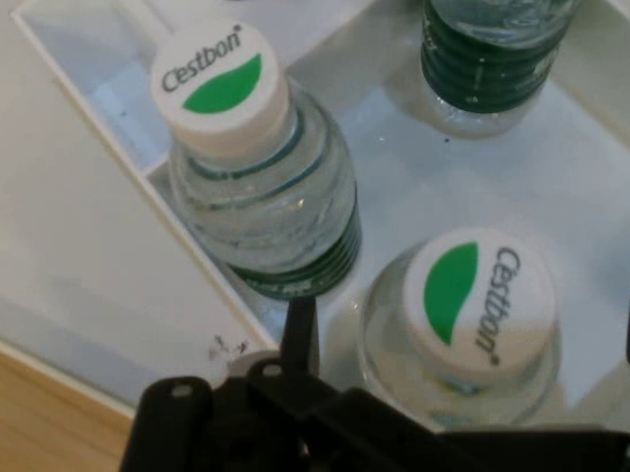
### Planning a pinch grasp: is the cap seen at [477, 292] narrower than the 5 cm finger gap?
Yes.

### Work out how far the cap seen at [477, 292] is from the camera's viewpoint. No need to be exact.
Roughly 15 cm.

